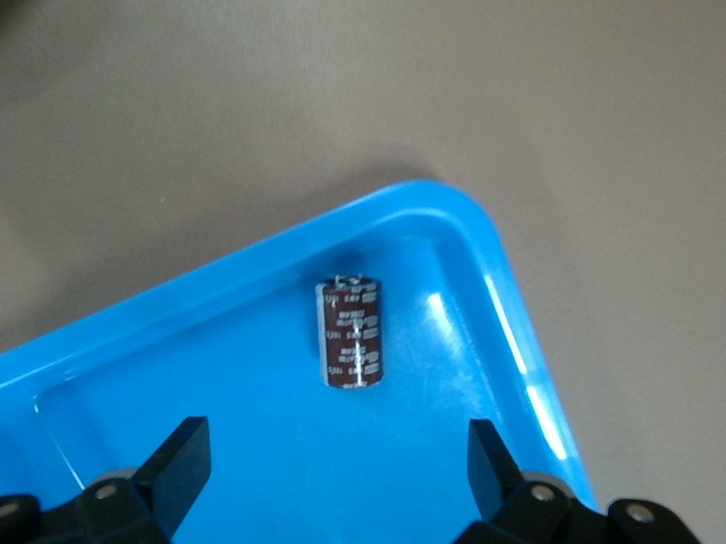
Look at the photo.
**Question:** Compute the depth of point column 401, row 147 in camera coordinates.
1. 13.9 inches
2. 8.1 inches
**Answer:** 2.

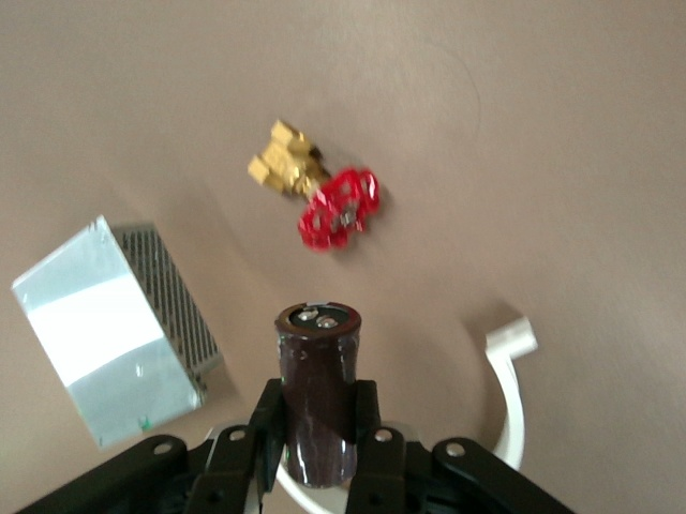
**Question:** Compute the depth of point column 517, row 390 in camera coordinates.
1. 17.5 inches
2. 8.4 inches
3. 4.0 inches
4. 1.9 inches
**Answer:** 2.

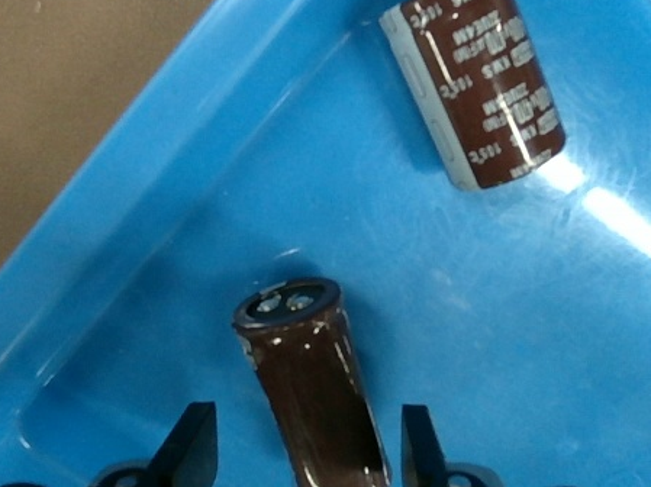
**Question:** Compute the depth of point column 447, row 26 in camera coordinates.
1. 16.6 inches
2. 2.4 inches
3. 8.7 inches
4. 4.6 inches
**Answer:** 4.

